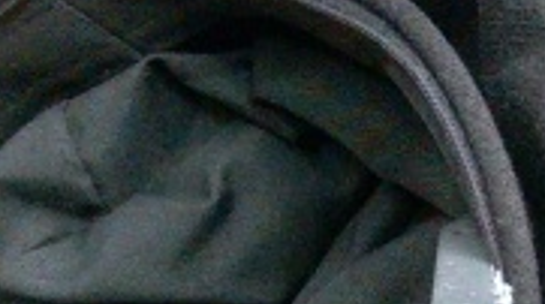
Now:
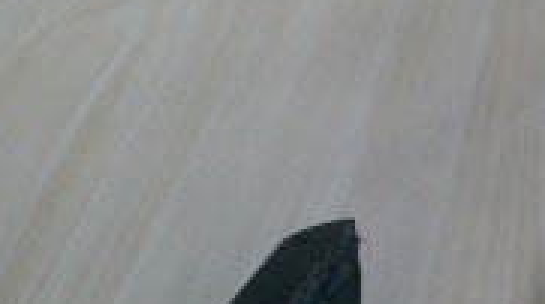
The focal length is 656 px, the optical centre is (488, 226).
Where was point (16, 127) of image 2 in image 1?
out of view
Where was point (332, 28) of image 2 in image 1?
out of view
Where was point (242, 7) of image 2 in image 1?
out of view
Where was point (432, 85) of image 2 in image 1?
out of view
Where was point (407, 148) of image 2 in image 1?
out of view
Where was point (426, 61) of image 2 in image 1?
out of view
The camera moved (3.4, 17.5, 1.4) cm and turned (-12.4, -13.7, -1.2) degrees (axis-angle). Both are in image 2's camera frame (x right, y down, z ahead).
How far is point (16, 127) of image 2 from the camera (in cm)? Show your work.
In image 1: out of view, so can't triangulate
Depth by eye ≈ 20.4 cm
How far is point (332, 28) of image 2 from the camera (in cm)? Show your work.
In image 1: out of view, so can't triangulate
Depth by eye ≈ 23.2 cm
